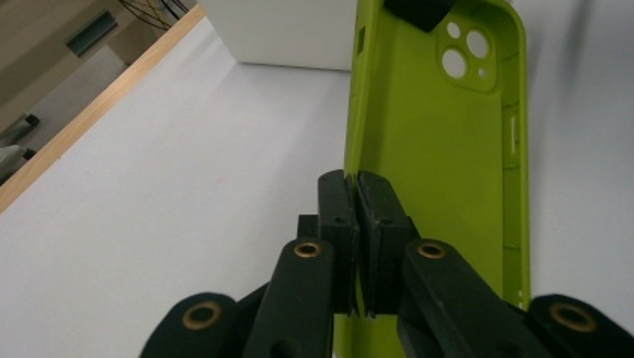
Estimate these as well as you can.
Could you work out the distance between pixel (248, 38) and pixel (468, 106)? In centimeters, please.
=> Around 23.4 centimeters.
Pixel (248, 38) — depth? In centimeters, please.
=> Around 31.8 centimeters.
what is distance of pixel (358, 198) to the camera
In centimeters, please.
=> Around 9.7 centimeters.
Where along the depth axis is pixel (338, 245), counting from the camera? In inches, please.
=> Around 3.1 inches.
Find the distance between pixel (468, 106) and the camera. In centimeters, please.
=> Around 16.3 centimeters.
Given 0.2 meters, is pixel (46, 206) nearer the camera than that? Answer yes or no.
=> No.
